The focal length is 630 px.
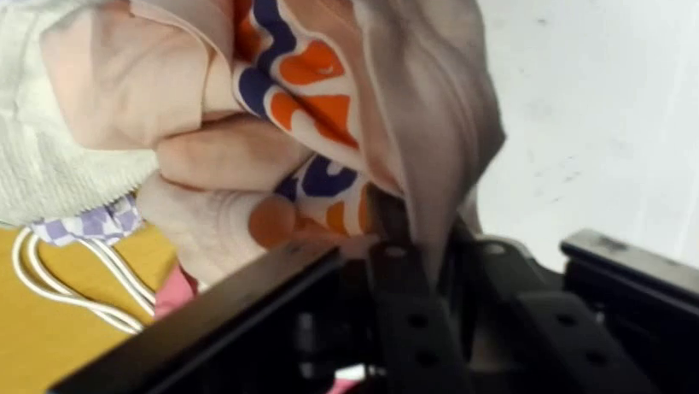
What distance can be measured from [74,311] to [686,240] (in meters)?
0.456

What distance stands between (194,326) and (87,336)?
0.488 meters

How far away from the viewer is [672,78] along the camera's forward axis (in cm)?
29.9

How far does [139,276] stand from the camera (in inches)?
20.32

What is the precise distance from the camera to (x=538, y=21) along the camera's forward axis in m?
0.293

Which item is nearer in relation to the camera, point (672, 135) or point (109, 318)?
point (672, 135)

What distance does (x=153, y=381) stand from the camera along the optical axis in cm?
8.9

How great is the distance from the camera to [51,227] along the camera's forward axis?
1.523 feet

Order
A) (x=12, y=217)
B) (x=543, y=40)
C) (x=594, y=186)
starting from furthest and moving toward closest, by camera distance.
(x=12, y=217) → (x=594, y=186) → (x=543, y=40)

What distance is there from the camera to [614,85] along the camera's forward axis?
303 millimetres

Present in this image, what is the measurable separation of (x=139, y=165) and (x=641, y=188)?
1.016 ft

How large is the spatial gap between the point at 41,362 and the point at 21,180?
0.222 m

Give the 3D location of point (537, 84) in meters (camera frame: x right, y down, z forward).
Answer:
(0.089, -0.054, 0.304)

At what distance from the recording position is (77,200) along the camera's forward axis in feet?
1.428

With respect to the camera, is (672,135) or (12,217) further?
(12,217)

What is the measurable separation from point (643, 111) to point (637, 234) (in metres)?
0.064

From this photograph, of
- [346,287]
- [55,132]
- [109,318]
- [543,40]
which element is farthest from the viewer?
[109,318]

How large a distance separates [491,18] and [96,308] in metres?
0.402

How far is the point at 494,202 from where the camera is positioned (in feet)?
1.081

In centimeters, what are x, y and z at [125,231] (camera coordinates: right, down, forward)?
(-17.4, 2.7, 47.8)

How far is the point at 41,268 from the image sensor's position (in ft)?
1.664

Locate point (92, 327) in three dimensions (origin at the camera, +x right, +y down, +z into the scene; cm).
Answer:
(-22.2, 11.3, 53.2)

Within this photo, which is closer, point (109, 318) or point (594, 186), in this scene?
point (594, 186)
